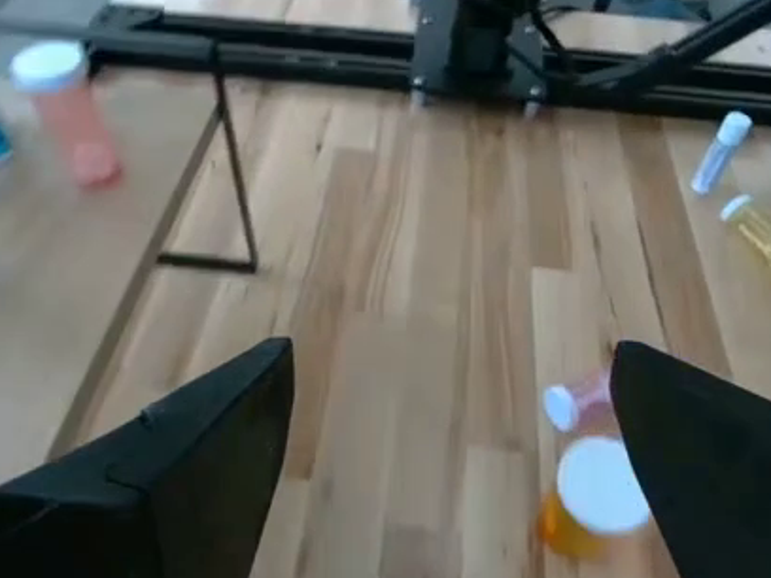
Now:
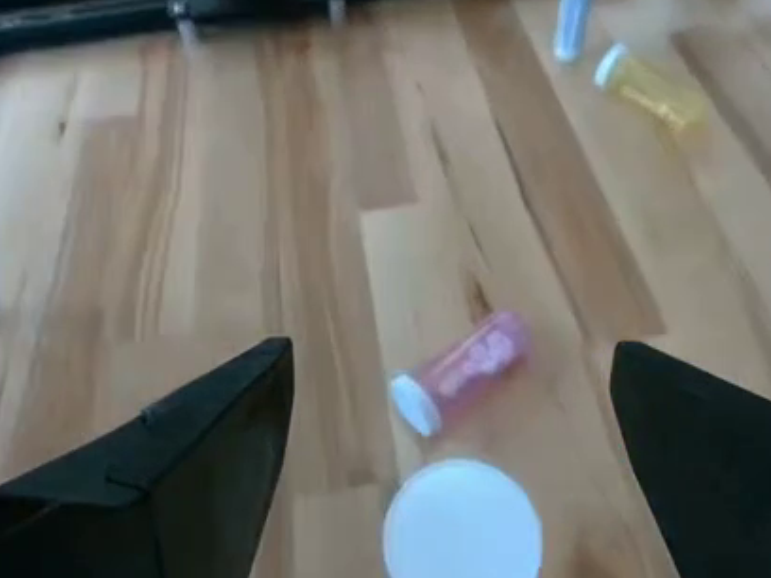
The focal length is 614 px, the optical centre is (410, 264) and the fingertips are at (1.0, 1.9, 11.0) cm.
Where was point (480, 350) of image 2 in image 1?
[605, 383]
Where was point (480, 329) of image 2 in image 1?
[606, 369]
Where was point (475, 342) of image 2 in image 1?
[602, 377]
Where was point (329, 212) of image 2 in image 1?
[509, 260]
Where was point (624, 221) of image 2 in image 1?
[722, 324]
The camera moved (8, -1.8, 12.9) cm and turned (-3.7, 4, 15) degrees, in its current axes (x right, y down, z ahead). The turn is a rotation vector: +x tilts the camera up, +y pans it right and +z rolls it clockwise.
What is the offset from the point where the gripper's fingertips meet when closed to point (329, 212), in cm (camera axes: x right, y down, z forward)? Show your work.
Match in image 1: (509, 260)
Lens distortion: small
Corrected for the turn = (509, 260) rotated by (3.7, -4, -15) degrees = (457, 201)
Shift in x = 457 - 329 = 128 px
Pixels from centre = 457 - 410 = 47 px
Depth = (focal length · move right - pixels from centre · move ahead) / shift = (614 · 8 - 47 · 12.9) / 128 = (4912 - 606.3) / 128 = 4305.7 / 128 = 33.6 cm
Right of the camera = (x - centre x) · depth / focal length = (329 - 410) · 33.6 / 614 = -4.4 cm
Down from the camera = (y - centre y) · depth / focal length = (212 - 264) · 33.6 / 614 = -2.8 cm
Offset = (right, down, depth) - fingertips = (-4.4, -2.8, 33.6) - (1.0, 1.9, 11.0) = (-5.4, -4.7, 22.6) cm
Between the fingers? no
